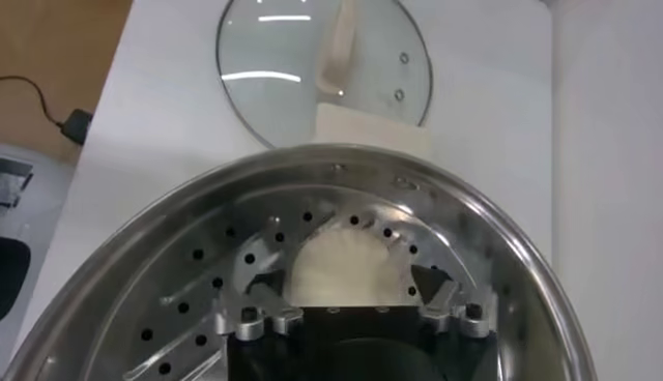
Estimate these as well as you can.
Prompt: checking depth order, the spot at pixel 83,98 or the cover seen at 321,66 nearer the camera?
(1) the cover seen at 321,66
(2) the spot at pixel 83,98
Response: 1

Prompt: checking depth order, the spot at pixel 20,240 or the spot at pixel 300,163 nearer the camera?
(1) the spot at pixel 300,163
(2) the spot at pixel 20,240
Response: 1

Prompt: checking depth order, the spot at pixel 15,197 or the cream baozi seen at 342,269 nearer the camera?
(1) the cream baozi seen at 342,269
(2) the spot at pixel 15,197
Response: 1

